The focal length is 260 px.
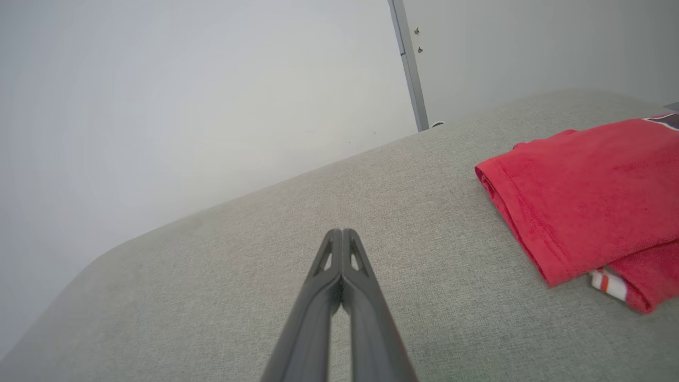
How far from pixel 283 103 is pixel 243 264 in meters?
0.414

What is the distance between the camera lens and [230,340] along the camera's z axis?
9.50 inches

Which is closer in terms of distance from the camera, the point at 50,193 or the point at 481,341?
the point at 481,341

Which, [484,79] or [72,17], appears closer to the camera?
[72,17]

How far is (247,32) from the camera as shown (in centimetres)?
52.6

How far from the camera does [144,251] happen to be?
473 mm

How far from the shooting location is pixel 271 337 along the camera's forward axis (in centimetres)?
22.9

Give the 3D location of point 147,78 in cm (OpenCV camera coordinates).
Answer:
(-42.1, -24.7, 56.6)

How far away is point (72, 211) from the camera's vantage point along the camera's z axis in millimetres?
763

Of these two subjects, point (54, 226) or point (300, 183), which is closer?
point (300, 183)

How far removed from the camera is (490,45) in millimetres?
608

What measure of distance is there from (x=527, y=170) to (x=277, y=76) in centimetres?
51.4

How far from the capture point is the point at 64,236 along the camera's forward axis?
2.683 feet

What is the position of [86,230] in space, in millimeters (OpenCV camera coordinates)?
(-796, 126, 806)

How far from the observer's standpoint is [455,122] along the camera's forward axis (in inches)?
16.70

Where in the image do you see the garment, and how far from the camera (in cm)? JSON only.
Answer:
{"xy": [589, 196], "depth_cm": 19.2}

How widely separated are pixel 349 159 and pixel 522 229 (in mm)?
288

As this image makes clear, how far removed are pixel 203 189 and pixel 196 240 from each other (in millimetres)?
368
